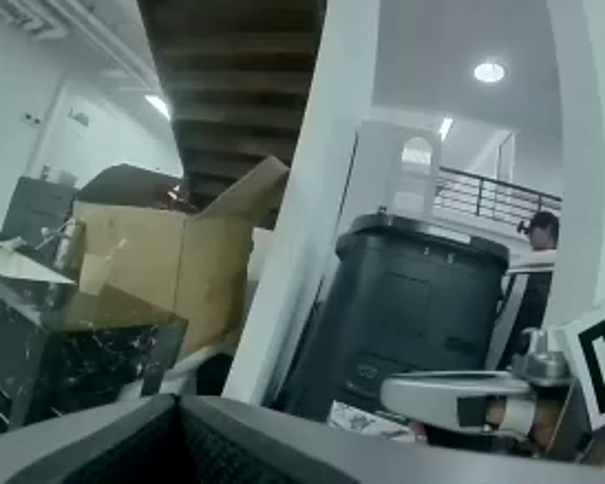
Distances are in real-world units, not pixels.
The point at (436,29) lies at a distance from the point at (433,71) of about 0.46 m.
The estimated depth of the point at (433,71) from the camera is 2.78 m.
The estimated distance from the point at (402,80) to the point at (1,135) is 3.56 m.
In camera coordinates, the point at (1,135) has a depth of 1.94 m.
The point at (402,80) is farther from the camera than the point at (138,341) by 2.32 m.
